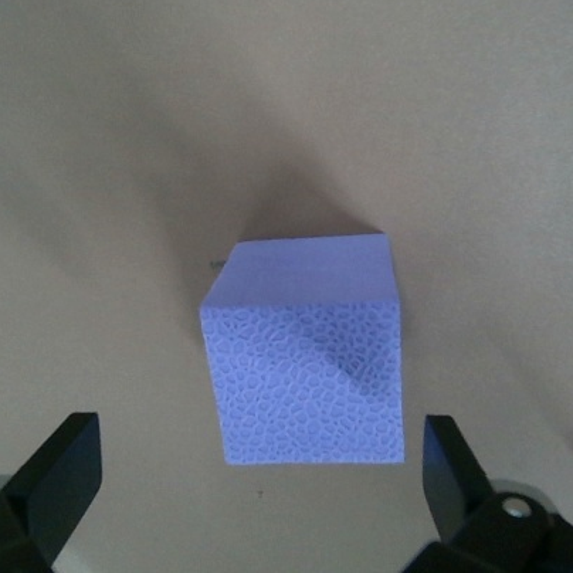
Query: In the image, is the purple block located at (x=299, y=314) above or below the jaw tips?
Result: above
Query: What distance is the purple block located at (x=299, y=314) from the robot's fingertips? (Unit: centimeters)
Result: 4.2
